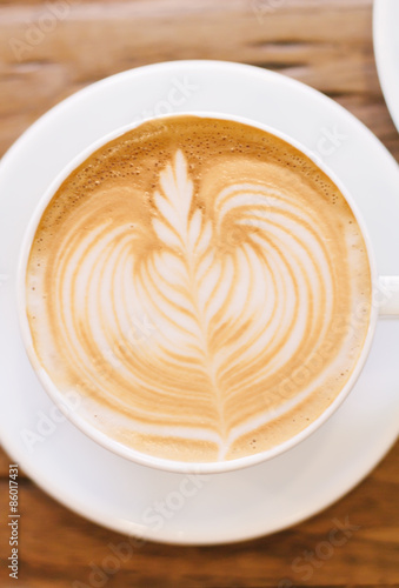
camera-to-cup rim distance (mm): 272
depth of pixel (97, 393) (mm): 279
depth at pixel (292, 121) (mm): 297
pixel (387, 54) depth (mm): 307
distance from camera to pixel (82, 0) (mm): 324
